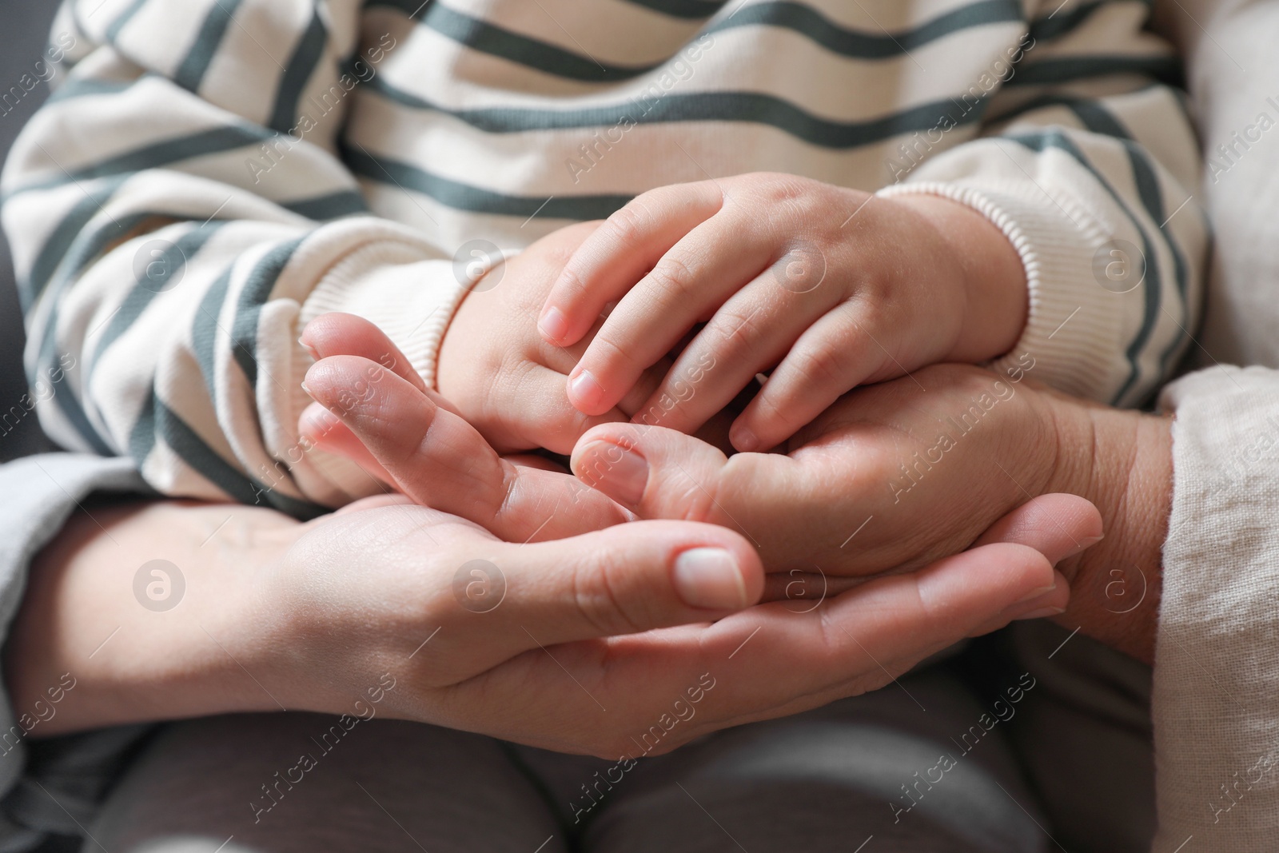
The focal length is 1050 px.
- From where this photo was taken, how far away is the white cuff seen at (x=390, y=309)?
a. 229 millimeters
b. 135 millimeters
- a. 229 millimeters
